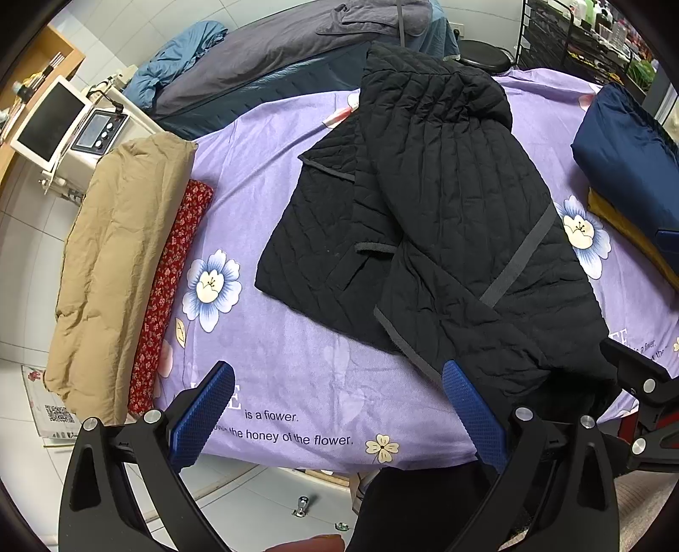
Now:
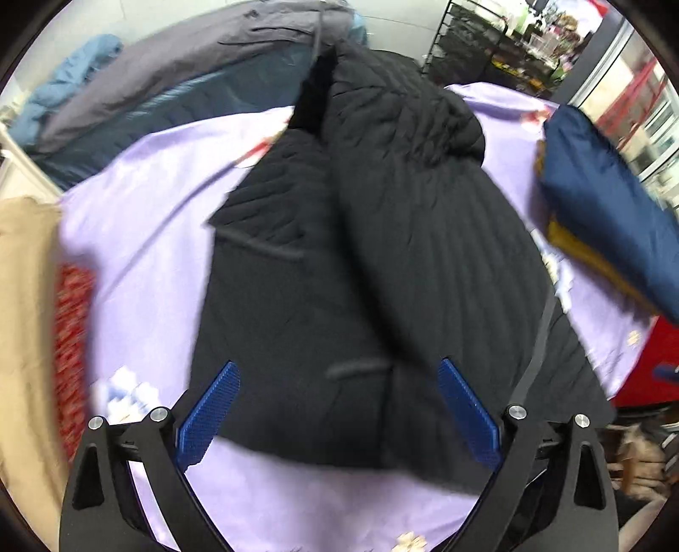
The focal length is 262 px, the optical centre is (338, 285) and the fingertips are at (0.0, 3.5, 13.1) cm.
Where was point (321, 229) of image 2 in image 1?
[368, 161]
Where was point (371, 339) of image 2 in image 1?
[387, 228]
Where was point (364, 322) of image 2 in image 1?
[384, 217]
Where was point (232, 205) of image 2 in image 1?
[317, 148]
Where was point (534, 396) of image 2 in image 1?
[510, 297]
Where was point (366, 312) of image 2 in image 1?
[386, 211]
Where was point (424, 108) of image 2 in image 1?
[431, 80]
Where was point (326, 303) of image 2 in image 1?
[363, 206]
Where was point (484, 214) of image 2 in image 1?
[489, 155]
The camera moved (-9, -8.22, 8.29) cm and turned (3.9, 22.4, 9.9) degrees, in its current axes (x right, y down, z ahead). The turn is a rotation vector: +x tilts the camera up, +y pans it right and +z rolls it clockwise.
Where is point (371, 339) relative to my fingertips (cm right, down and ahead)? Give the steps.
Match in image 1: (387, 228)
Lens distortion: small
Corrected for the turn = (387, 228) rotated by (-3.9, -22.4, -9.9) degrees = (275, 247)
Disparity in x = 275 - 371 = -96 px
Pixels from centre = 275 - 338 = -63 px
Depth = (focal length * move right - pixels from centre * move ahead) / disparity = (262 * (-9) - (-63) * 8.29) / (-96) = (-2358 - (-522.27)) / (-96) = -1835.73 / (-96) = 19.1 cm
Right of the camera = (x - centre x) * depth / focal length = (371 - 338) * 19.1 / 262 = 2.4 cm
Down from the camera = (y - centre y) * depth / focal length = (339 - 285) * 19.1 / 262 = 3.9 cm
Offset = (right, down, depth) - fingertips = (2.4, 3.9, 19.1) - (0.0, 3.5, 13.1) = (2.4, 0.4, 6.0) cm
Between the fingers? no
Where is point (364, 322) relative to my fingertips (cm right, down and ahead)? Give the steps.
Match in image 1: (384, 217)
Lens distortion: small
Corrected for the turn = (384, 217) rotated by (-3.9, -22.4, -9.9) degrees = (270, 237)
Disparity in x = 270 - 364 = -94 px
Pixels from centre = 270 - 338 = -68 px
Depth = (focal length * move right - pixels from centre * move ahead) / disparity = (262 * (-9) - (-68) * 8.29) / (-94) = (-2358 - (-563.72)) / (-94) = -1794.28 / (-94) = 19.1 cm
Right of the camera = (x - centre x) * depth / focal length = (364 - 338) * 19.1 / 262 = 1.9 cm
Down from the camera = (y - centre y) * depth / focal length = (322 - 285) * 19.1 / 262 = 2.7 cm
Offset = (right, down, depth) - fingertips = (1.9, 2.7, 19.1) - (0.0, 3.5, 13.1) = (1.9, -0.8, 6.0) cm
Between the fingers? no
